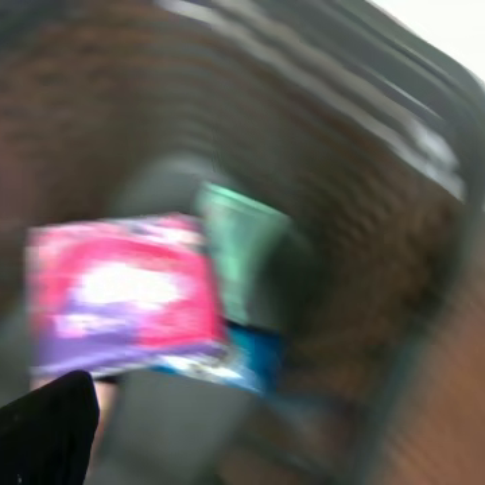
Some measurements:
If the red-and-purple packet at (123, 291) stays put and the green packet at (245, 227) is nudged so they touch, which way is the green packet at (245, 227) nudged, right or left, as the camera sees it?
Answer:
left
If someone wants to set a spoon beside the green packet at (245, 227) on the same side as the gripper, which side, left or right, in the camera's view should they use?
Answer:
right
Scanning the image from left to right, would you reach the red-and-purple packet at (123, 291) before or after the gripper?
Answer:
before
